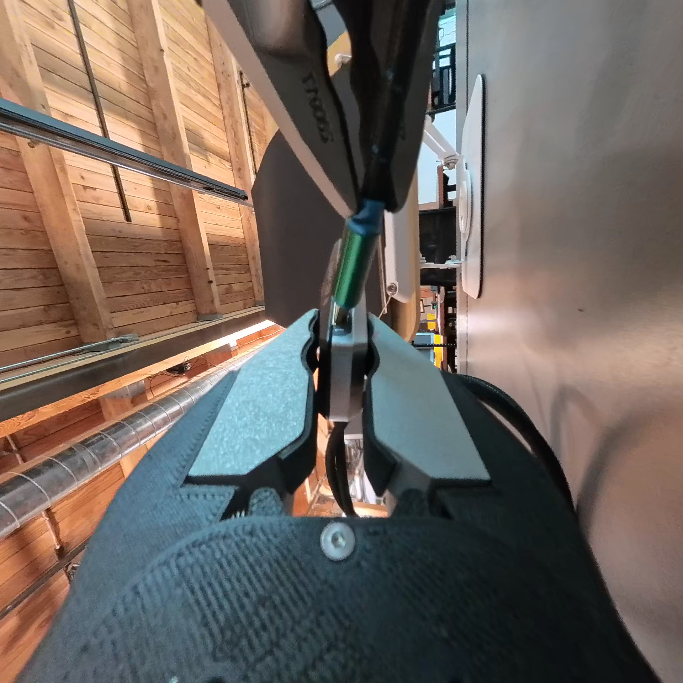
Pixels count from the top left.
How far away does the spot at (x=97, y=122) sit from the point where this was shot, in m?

around 2.437 m

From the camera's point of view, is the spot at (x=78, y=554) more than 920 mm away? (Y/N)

Y

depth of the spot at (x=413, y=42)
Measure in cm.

around 6.1 cm

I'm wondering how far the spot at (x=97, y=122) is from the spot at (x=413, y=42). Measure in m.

around 3.641 m

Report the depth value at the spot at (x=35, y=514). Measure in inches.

around 55.1 in

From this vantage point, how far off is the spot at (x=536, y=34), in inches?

around 6.0 in

